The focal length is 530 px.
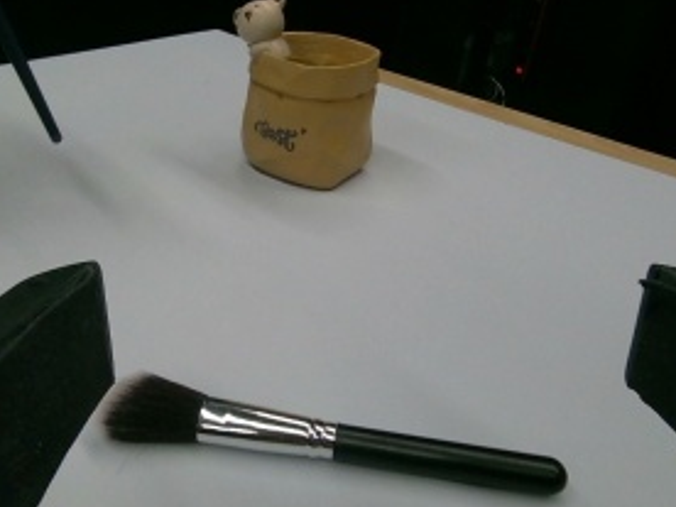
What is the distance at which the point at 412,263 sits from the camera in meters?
0.275

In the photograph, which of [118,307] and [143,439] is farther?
[118,307]

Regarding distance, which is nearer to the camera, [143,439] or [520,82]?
[143,439]

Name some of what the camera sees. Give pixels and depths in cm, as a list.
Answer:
- small bear (263, 20): 29.7 cm
- black makeup brush (341, 437): 17.1 cm

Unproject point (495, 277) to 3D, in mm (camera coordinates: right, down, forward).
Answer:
(79, 12, 269)

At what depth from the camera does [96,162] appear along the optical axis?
34.5cm

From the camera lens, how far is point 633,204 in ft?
1.131

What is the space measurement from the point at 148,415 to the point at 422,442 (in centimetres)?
9.0

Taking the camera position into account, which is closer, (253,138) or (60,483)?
(60,483)

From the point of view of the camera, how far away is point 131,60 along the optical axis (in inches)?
20.98

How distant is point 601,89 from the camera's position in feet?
5.451

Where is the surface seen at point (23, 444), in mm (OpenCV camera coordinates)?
(-39, 24, 64)

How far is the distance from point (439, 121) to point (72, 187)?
28.8 cm

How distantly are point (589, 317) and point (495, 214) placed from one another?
9.5 cm

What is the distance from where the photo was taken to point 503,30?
1881 mm

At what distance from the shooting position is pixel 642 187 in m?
0.365

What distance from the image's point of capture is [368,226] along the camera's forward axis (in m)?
0.303

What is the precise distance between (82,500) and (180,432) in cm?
3.4
